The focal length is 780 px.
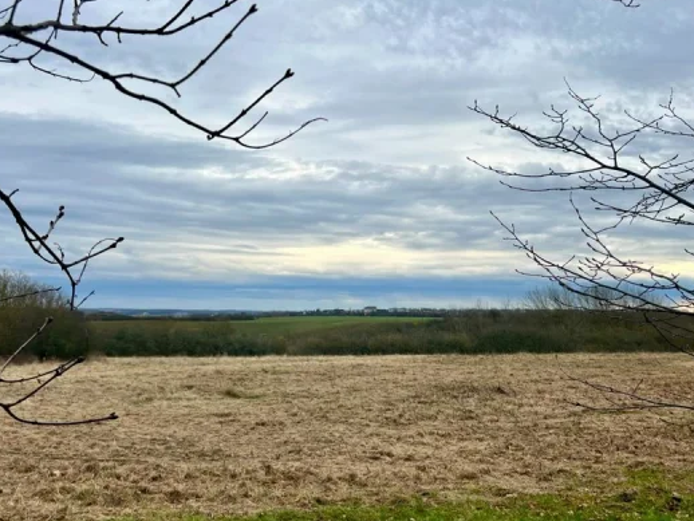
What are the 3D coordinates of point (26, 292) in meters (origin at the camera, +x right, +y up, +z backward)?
(-0.85, -0.09, -2.07)

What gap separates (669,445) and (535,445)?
2389 millimetres

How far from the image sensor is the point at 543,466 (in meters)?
12.5

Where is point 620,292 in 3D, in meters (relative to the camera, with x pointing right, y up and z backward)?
(0.92, -0.11, -2.62)

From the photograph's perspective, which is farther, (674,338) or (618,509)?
(618,509)

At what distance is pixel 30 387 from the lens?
20.3 m

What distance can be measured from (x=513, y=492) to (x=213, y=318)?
39.4m

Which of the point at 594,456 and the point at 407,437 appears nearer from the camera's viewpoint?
the point at 594,456

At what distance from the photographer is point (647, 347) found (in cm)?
3811

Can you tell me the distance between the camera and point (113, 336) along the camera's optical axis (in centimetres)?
4152

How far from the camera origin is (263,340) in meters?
45.8

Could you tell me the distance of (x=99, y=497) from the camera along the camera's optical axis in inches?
404

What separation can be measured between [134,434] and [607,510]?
10484mm

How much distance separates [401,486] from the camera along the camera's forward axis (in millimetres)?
10891

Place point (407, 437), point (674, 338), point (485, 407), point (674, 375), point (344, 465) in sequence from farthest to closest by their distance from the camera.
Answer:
point (674, 375) > point (485, 407) > point (407, 437) > point (344, 465) > point (674, 338)

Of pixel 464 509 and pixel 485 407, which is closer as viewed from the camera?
pixel 464 509

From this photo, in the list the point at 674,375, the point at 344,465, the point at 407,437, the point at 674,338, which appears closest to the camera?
the point at 674,338

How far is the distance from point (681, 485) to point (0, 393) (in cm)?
1400

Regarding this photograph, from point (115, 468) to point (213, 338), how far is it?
3290cm

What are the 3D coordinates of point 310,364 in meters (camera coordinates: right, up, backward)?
(-1.45, -4.13, -30.58)

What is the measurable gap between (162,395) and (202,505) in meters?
13.9

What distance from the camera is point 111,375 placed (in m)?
27.4

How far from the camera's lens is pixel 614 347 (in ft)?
121
